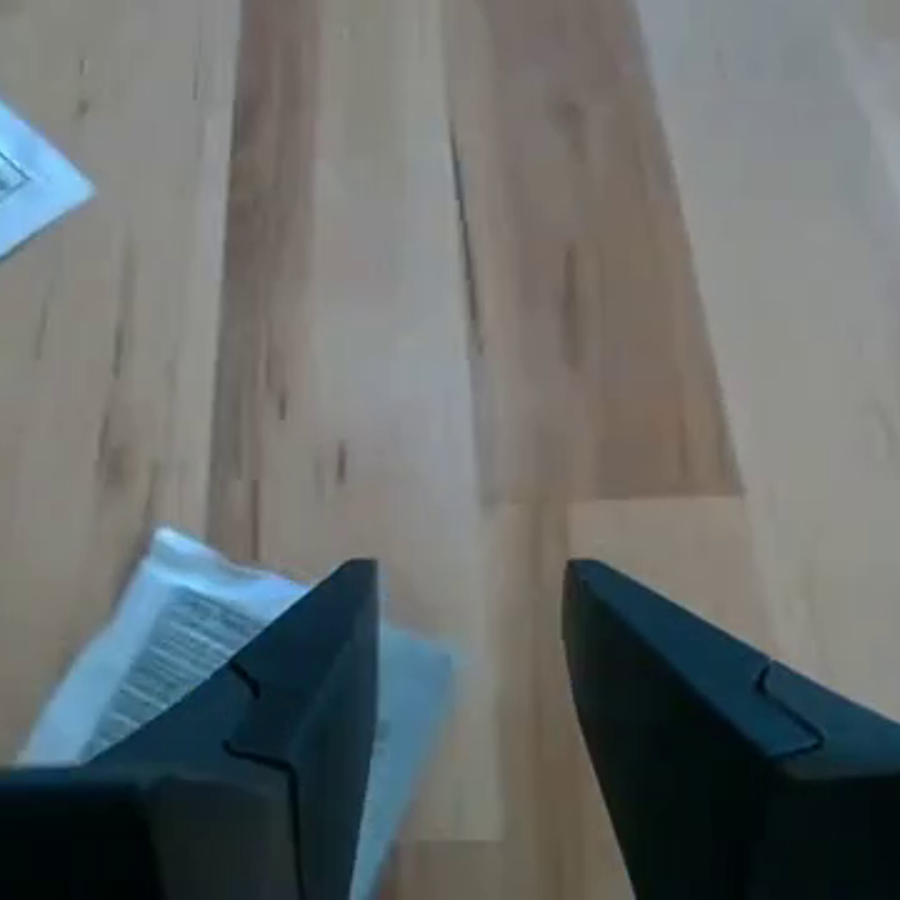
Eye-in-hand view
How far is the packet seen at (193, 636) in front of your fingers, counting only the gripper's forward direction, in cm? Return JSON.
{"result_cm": 0.9}
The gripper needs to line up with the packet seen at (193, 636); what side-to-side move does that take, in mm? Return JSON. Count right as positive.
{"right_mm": -41}
